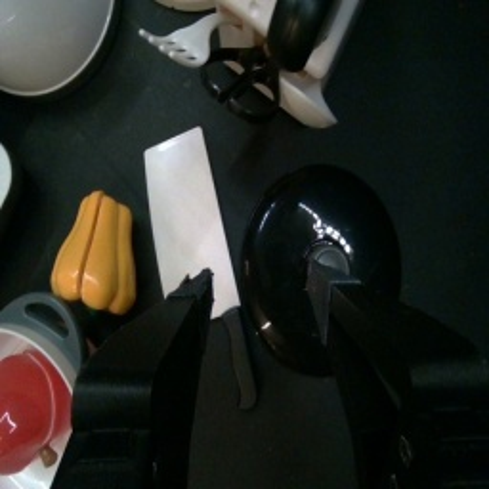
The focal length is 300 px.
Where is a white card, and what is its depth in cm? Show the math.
Position in the image: (191, 201)
Edge pixels: (154, 233), (221, 219)
Size in pixels = √((221 - 154)² + (233 - 219)²) = 68 px
True size ≈ 4.9 cm
Depth = focal length · true size / size in pixels = 300 · 4.9 / 68 = 21.6 cm
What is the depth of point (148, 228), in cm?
21.8
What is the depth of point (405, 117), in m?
0.208
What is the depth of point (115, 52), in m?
0.227
